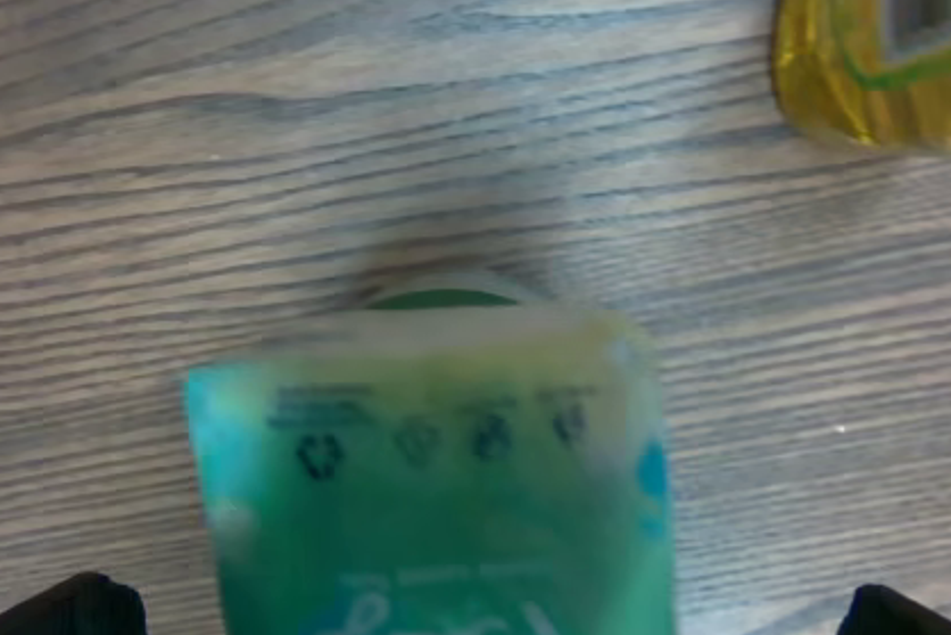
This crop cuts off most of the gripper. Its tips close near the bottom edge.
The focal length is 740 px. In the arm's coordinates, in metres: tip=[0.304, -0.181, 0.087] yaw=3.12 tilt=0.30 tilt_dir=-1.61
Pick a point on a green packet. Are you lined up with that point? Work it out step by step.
Green packet: at (431, 454)
Where the gripper would land: (476, 431)
Gap right in the picture ~ -0.006 m
Gap up in the picture ~ 0.021 m (measured parallel to the ground, though from here the point appears below the landing spot)
Picture right, in the arm's axes = (cos(yaw), sin(yaw)) = (cos(3.12), sin(3.12)) = (-1.000, 0.022)
Picture up, in the arm's axes = (-sin(yaw), cos(yaw)) = (-0.022, -1.000)
Move = gap right * picture right + gap up * picture up = -0.006 * (-1.000, 0.022) + 0.021 * (-0.022, -1.000) = (0.006, -0.021) m
New position = tip + move = (0.304, -0.181) + (0.006, -0.021) = (0.310, -0.202) m
Length of the move = sqrt(0.006**2 + (-0.021)**2) = 0.022 m
Lined up (within 0.02 m)? 0.022 >= 0.02, so no
